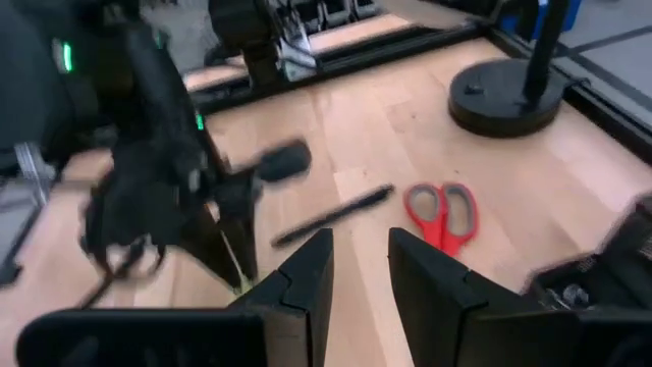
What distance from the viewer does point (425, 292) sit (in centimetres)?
7.4

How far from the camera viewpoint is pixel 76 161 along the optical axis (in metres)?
0.54

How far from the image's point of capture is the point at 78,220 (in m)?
0.44

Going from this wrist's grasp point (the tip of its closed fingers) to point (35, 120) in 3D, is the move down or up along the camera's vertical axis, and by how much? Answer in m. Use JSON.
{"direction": "up", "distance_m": 0.048}

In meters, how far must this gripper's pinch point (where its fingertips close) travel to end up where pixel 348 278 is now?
0.21

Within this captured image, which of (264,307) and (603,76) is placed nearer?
(264,307)

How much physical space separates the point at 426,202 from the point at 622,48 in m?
2.23

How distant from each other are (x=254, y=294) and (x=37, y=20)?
0.570 ft

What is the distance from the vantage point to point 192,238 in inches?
9.79

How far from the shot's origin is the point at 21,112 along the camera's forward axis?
0.14 meters

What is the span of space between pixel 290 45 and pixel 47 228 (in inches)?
17.89

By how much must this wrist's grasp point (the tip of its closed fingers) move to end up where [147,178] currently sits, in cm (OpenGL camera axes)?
(-10.7, 2.2, -6.7)

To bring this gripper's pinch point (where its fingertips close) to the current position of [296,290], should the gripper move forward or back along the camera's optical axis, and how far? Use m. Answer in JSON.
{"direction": "back", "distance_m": 0.044}

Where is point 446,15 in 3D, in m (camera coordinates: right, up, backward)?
(0.093, 0.133, -0.256)

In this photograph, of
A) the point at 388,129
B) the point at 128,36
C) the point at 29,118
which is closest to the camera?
the point at 29,118

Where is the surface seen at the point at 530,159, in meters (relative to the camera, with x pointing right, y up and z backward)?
(0.219, 0.028, -0.353)

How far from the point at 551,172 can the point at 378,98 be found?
244 mm

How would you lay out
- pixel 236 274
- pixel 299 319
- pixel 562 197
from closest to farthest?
pixel 299 319 → pixel 236 274 → pixel 562 197

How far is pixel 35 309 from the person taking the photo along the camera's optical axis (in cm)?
35.5

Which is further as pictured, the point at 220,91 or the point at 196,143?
the point at 220,91

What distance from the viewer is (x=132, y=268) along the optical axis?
0.36m

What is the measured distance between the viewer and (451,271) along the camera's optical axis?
0.07 metres

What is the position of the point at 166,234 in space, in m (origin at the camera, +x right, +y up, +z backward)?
(-0.116, -0.036, -0.238)

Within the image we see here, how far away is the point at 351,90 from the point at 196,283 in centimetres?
35.1

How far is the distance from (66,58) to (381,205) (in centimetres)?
28.2

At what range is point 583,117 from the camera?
0.38 m

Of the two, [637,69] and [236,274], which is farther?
[637,69]
